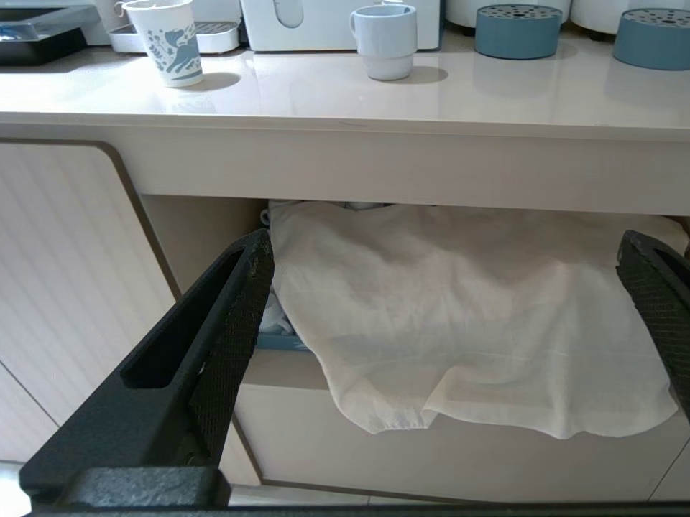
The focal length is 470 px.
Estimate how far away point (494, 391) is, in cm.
78.1
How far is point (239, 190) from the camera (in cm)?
56.2
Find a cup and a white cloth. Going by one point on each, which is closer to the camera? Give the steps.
Cup: pixel (383, 24), depth ~ 53.7 cm
White cloth: pixel (466, 320), depth ~ 77.2 cm
Depths: 53.7 < 77.2
Closer: cup
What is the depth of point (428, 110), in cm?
50.3
